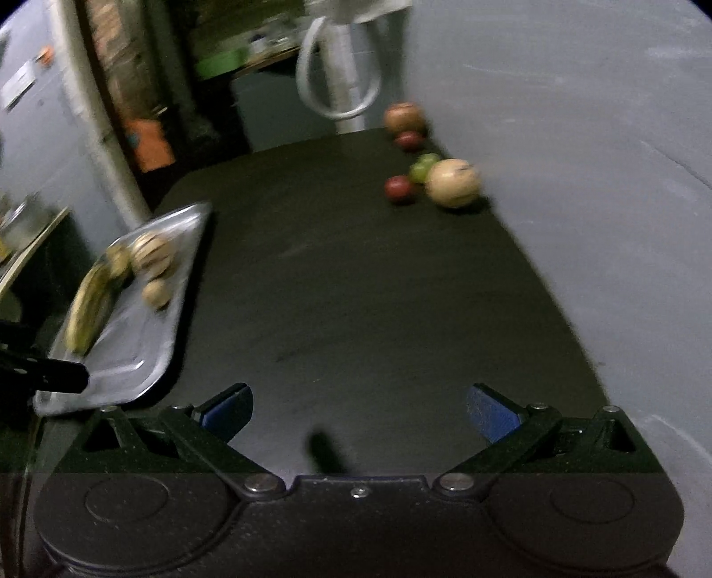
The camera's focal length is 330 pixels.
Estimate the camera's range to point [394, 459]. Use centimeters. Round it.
17 cm
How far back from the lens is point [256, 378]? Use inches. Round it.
9 in
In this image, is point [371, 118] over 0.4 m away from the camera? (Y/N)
Y
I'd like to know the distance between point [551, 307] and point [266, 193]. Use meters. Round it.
0.37 m
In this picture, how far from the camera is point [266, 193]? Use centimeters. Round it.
42 cm
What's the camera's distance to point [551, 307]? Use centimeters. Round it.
22 cm
